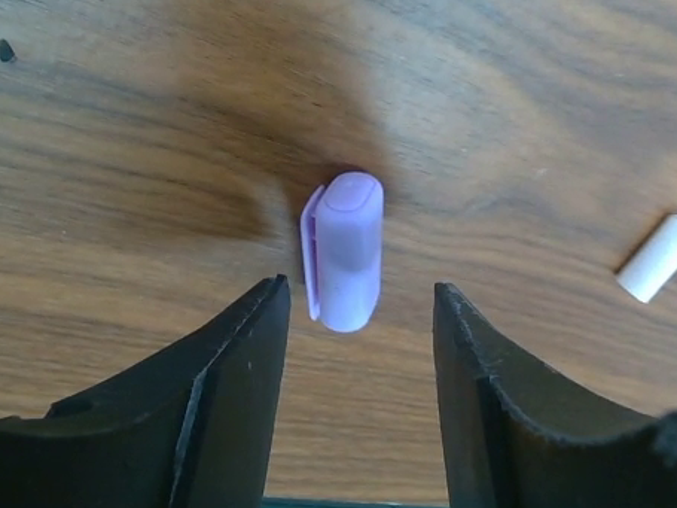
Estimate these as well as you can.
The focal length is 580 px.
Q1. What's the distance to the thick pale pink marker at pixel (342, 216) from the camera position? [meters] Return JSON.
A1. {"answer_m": 0.14}

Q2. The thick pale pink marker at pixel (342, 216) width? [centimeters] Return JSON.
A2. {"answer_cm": 2}

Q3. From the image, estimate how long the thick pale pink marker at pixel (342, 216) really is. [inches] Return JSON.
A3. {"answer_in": 2}

